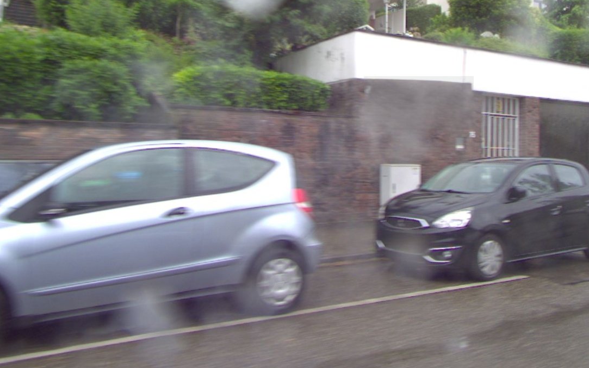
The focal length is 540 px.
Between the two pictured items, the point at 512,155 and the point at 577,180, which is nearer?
the point at 577,180

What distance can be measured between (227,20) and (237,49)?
0.91 m

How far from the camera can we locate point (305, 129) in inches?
401

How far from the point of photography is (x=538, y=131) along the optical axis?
13984mm

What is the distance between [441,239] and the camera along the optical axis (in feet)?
21.0

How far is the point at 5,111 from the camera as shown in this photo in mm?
8685

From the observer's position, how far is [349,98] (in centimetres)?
1086

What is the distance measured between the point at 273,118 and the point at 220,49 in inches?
123

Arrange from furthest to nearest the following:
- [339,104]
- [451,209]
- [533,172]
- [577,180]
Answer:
[339,104], [577,180], [533,172], [451,209]

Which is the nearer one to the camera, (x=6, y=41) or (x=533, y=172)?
(x=533, y=172)

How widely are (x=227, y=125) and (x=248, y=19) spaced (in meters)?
3.36

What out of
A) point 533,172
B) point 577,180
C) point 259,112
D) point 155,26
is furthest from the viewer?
point 155,26

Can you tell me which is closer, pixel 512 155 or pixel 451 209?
pixel 451 209

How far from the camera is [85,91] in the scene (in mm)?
8428

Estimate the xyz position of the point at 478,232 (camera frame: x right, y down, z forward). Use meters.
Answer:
(2.18, 0.55, 6.50)

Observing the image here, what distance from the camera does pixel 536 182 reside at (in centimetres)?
769

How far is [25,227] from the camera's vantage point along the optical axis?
396 cm

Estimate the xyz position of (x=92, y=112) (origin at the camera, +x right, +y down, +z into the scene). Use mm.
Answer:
(-3255, -1104, 8489)

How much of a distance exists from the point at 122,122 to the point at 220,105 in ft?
5.61

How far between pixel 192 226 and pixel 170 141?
4570mm

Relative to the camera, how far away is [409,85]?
38.6ft

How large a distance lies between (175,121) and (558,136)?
10487mm

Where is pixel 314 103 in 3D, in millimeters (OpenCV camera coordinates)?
(404, -1587, 10863)
